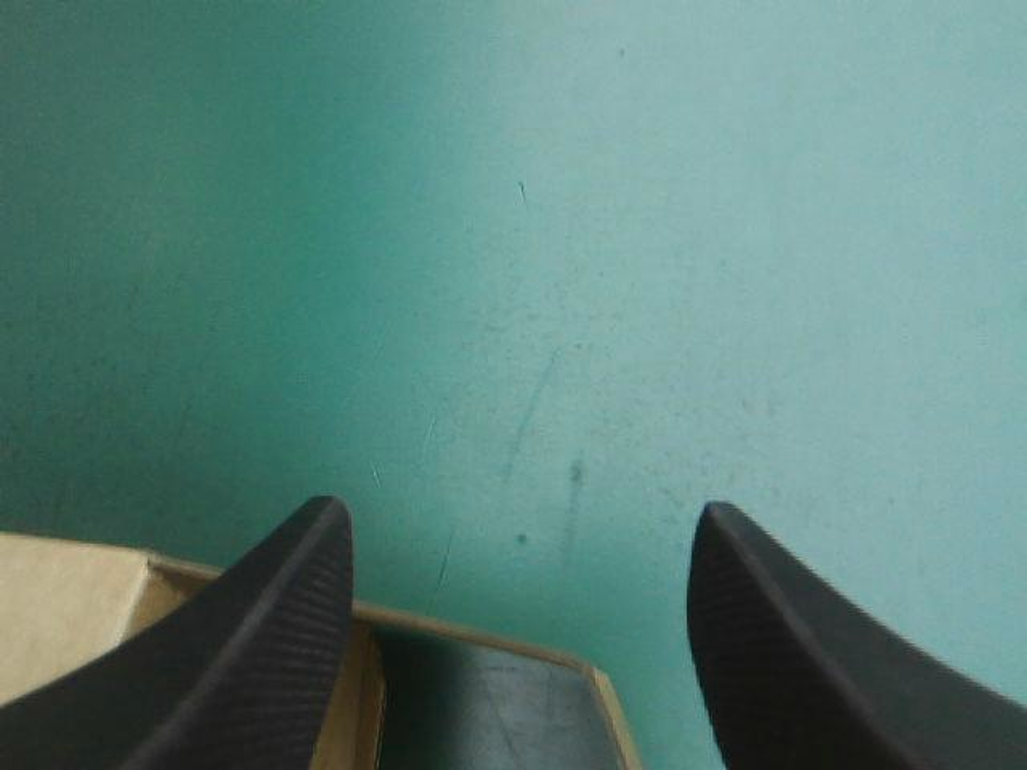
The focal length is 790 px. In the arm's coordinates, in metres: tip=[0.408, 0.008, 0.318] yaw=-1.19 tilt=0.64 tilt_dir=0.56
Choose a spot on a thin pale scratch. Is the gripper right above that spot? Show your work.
Thin pale scratch: at (548, 372)
Going straight down, the gripper lands at: (580, 565)
Error right in the picture ≈ -0.014 m
Error up in the picture ≈ 0.088 m
Picture right, in the arm's axes = (cos(yaw), sin(yaw)) = (cos(-1.19), sin(-1.19)) = (0.372, -0.928)
Picture up, in the arm's axes = (-sin(yaw), cos(yaw)) = (0.928, 0.372)
Move = error right · picture right + error up · picture up = -0.014 · (0.372, -0.928) + 0.088 · (0.928, 0.372) = (0.076, 0.046) m
Target = tip + move = (0.408, 0.008) + (0.076, 0.046) = (0.484, 0.054) m
Length of the move = √(0.076² + 0.046²) = 0.089 m
Lined up (within 0.02 m)? 0.089 ≥ 0.02, so no
